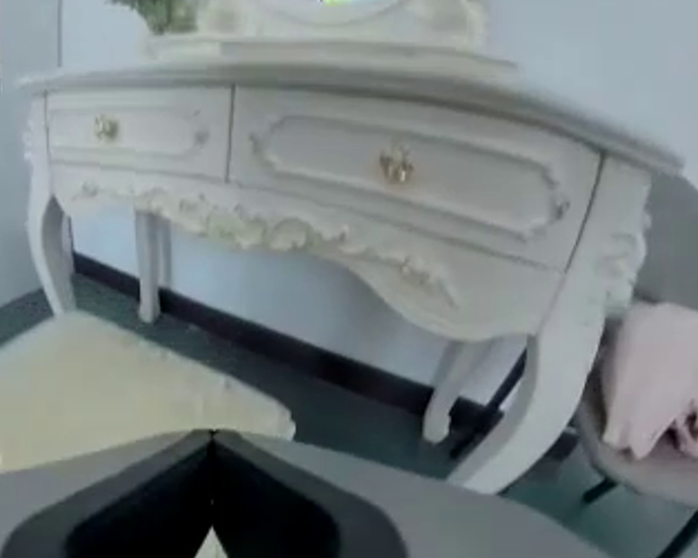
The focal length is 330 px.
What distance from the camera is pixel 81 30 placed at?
71.5cm

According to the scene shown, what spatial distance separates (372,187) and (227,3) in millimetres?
678

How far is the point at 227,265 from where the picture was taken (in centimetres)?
96.5

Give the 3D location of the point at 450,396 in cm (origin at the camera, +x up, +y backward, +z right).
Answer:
(-29.6, -89.5, 26.9)

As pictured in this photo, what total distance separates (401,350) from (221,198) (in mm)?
687

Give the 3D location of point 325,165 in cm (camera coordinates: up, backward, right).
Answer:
(12.6, -37.4, -2.1)

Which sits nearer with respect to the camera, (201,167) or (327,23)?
(201,167)

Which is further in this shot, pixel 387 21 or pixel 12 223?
pixel 12 223

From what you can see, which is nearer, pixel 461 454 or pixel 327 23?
pixel 327 23

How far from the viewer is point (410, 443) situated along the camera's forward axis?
2.998 feet

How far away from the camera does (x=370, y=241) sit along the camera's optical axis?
391 mm

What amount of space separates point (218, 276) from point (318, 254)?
67.8 centimetres

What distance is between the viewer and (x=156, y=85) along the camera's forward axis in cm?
36.1

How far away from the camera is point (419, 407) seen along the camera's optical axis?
0.990m

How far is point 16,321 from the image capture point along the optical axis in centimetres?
78.7

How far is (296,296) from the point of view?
957 millimetres

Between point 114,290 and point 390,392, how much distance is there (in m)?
1.086

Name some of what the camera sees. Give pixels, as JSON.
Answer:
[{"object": "stool", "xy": [85, 383]}]
